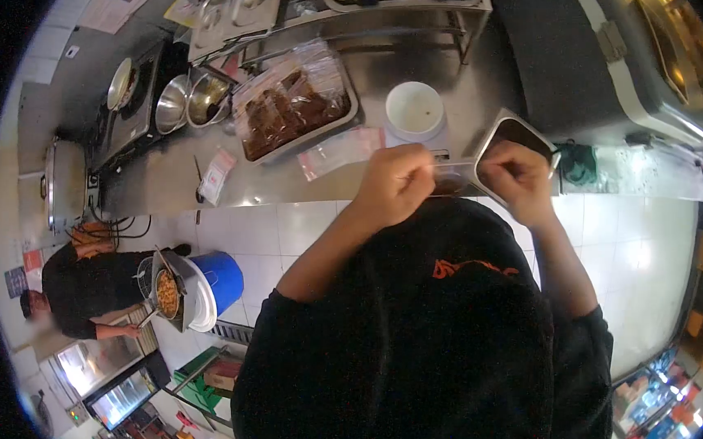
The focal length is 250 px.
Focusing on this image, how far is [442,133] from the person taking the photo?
1.610 feet

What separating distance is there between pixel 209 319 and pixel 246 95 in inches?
53.78

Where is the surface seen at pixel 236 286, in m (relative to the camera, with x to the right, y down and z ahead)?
(-0.893, 0.505, 1.746)

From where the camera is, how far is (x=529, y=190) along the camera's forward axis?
23.4 centimetres

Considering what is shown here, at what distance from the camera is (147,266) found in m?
1.250

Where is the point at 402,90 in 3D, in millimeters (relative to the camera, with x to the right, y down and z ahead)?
(92, -247, 428)

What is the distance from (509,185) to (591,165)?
396mm

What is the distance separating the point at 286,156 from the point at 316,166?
7.9 centimetres

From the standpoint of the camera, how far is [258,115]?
545 millimetres

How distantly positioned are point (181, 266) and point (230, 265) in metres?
0.437

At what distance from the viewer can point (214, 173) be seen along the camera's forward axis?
2.029ft

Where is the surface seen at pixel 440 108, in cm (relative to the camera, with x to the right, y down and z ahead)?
(16.9, -21.7, 43.2)

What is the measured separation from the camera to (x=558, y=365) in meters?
0.236

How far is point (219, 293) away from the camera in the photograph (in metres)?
1.758

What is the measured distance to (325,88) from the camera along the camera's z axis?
49.1 centimetres

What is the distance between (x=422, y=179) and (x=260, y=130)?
445mm

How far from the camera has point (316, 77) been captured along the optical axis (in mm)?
494
